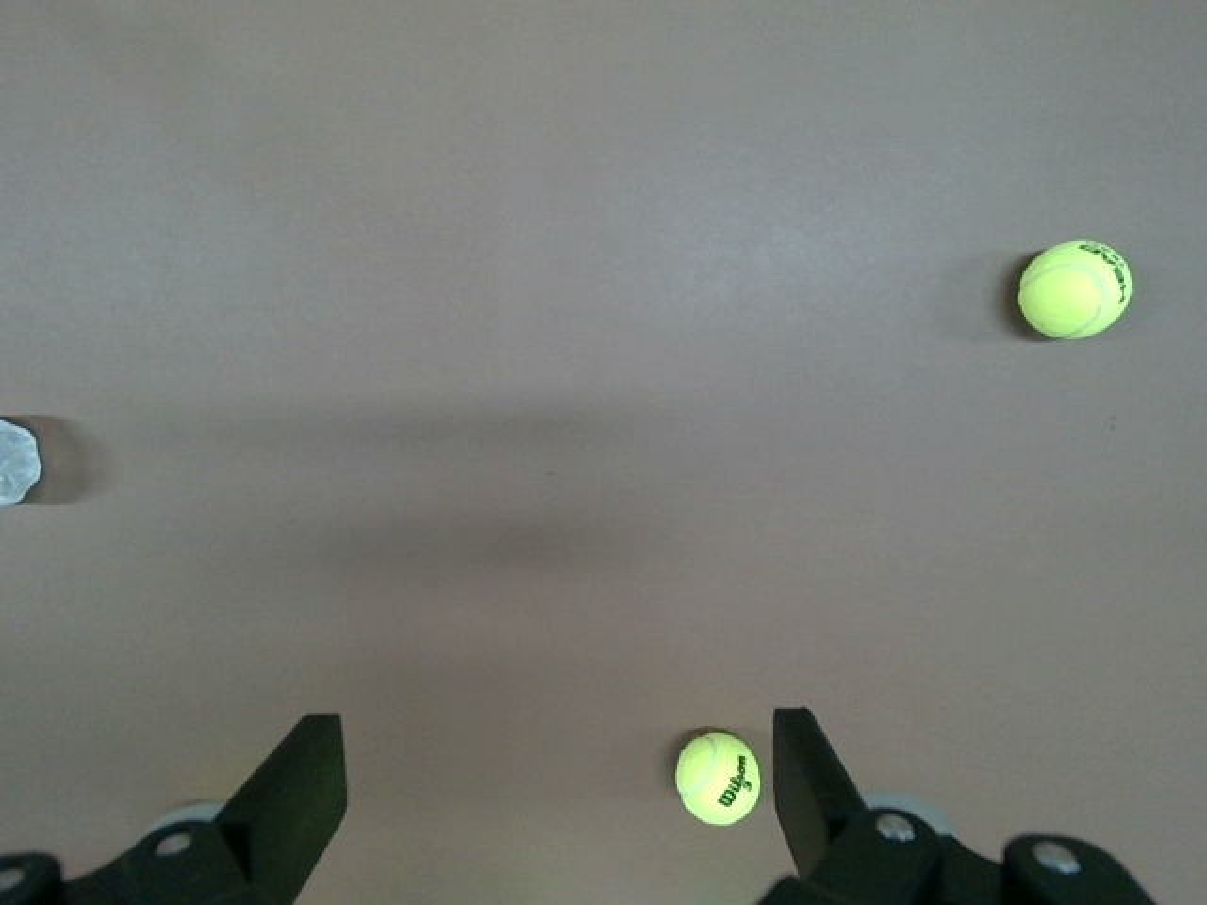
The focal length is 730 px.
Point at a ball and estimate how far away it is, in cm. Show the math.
Pixel: (1075, 291)
Opposite edges: (1067, 242), (1083, 337)
Apparent size = √((1083 - 1067)² + (337 - 242)²) = 96 px
True size ≈ 6.5 cm
Depth = focal length × true size / apparent size = 730 × 6.5 / 96 = 49.4 cm
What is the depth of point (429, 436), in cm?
58.3
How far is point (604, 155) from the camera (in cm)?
53.4
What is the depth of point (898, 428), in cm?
55.9
